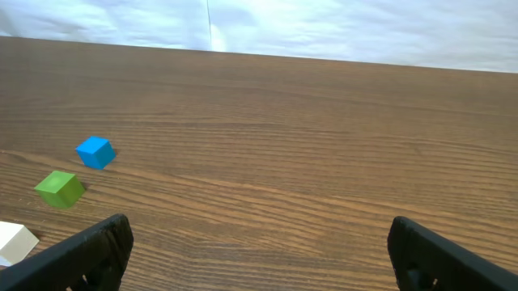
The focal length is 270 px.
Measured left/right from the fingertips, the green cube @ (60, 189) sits 0.198 m to the left.
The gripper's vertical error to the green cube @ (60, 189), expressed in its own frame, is 0.085 m down.
